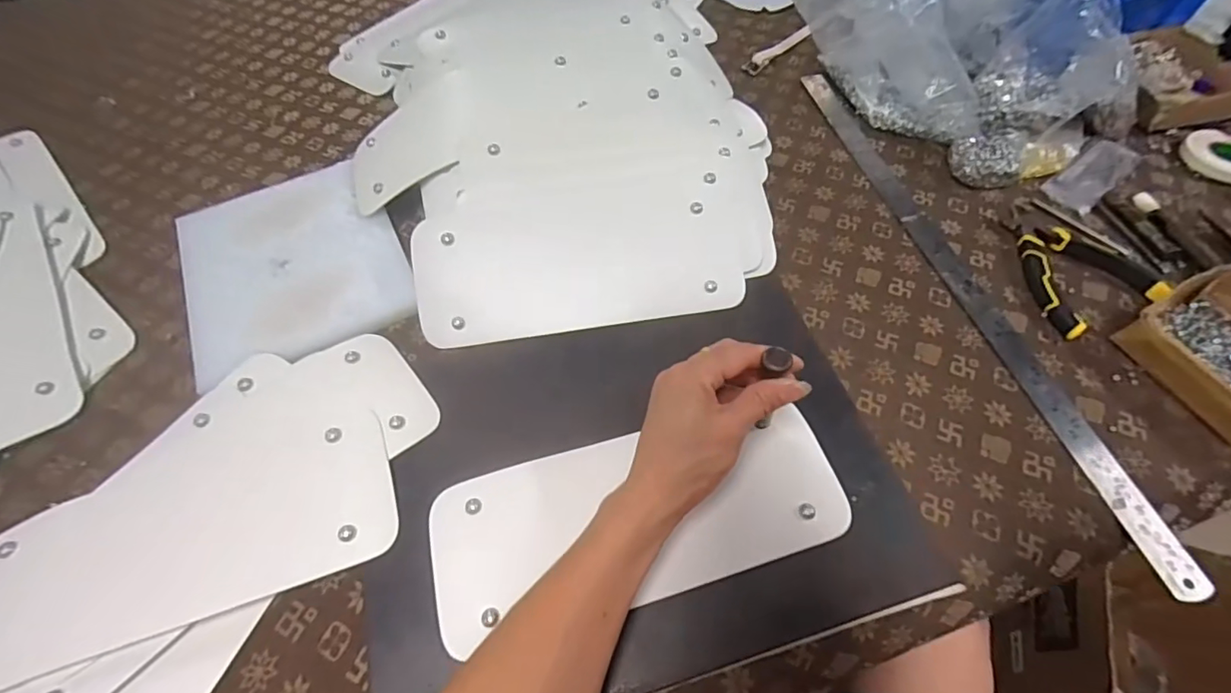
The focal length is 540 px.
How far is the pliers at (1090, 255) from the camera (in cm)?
51.3
